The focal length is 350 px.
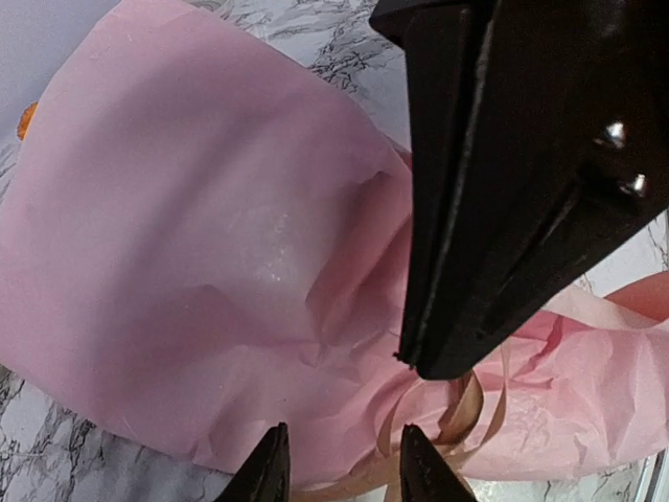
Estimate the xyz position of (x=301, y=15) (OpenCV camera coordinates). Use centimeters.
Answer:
(-5.0, -30.9, 37.5)

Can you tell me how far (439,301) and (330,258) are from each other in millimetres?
65

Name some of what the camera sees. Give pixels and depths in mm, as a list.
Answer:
- pink paper (189, 241): 122 mm

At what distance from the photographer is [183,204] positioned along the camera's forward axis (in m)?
0.121

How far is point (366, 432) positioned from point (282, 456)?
6.2cm

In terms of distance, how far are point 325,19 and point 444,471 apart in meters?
0.454

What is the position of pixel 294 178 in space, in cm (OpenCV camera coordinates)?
(-1.8, -3.0, 13.0)

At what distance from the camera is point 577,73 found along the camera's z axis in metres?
0.035

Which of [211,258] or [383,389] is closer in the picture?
[211,258]

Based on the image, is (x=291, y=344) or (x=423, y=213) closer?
(x=423, y=213)

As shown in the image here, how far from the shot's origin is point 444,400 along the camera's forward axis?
0.435 ft

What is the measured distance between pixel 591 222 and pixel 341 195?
0.088 metres

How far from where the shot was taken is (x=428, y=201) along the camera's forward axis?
66mm

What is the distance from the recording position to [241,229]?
12.3cm

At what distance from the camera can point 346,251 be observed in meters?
0.130

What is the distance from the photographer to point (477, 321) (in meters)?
0.066

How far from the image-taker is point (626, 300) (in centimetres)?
12.0

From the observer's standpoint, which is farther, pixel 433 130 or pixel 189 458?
pixel 189 458
